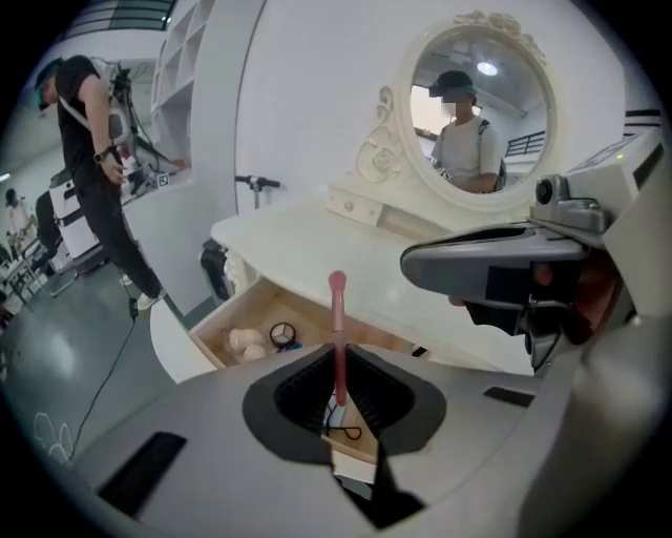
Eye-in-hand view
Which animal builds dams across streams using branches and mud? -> The beaver
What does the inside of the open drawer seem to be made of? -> Light-coloured wood
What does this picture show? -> A gripper holds a slim pink item near a white vanity table with an oval mirror, while a person in dark clothes stands off to the left.
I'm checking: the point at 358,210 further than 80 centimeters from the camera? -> no
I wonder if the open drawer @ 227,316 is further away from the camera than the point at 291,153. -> no
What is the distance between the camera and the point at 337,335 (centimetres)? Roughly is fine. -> 12 centimeters
